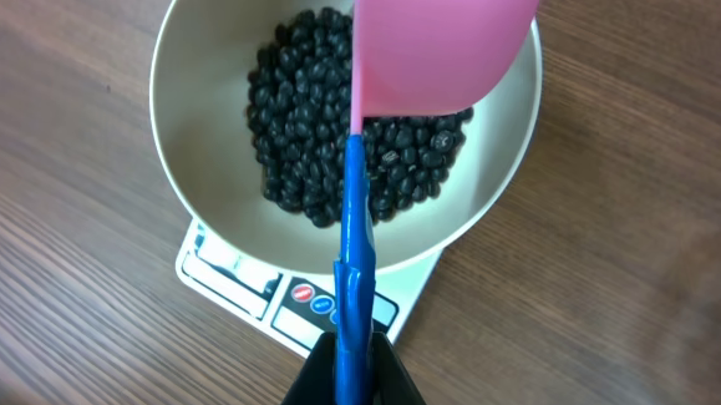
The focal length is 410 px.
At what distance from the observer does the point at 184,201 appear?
175mm

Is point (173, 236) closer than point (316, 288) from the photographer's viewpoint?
No

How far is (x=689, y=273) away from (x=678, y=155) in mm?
69

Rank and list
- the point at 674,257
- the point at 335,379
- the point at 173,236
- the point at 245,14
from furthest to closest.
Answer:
the point at 173,236 > the point at 674,257 > the point at 245,14 > the point at 335,379

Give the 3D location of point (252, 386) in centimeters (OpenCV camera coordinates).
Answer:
(-7.5, 12.8, 27.8)

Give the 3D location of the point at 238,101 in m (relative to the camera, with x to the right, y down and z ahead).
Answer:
(-0.069, -0.057, 0.228)

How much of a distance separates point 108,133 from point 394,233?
24.1 centimetres

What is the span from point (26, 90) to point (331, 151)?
286 millimetres

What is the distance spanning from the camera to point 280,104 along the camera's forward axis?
21.5cm

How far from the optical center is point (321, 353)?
79mm

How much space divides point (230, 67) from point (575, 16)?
0.693 ft

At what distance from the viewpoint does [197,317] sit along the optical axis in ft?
0.940

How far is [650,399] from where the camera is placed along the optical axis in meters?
0.235

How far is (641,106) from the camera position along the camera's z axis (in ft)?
0.794

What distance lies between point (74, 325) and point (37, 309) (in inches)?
1.40

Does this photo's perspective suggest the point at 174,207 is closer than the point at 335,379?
No

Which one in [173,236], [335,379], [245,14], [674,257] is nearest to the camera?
[335,379]

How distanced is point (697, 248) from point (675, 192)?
34 millimetres

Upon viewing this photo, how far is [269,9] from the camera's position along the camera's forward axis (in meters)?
0.218

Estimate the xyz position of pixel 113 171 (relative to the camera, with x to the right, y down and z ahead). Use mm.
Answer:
(-188, -24, 303)

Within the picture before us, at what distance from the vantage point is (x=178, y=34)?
18.7 cm

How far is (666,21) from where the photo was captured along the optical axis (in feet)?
0.792
